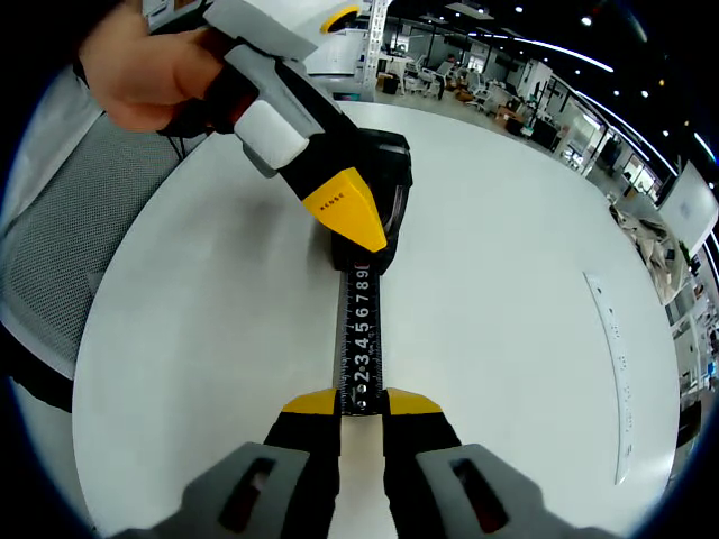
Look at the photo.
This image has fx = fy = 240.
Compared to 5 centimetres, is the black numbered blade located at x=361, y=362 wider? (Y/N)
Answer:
N
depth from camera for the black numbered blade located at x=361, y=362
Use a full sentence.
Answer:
The black numbered blade located at x=361, y=362 lies at roughly 12.0 centimetres from the camera.
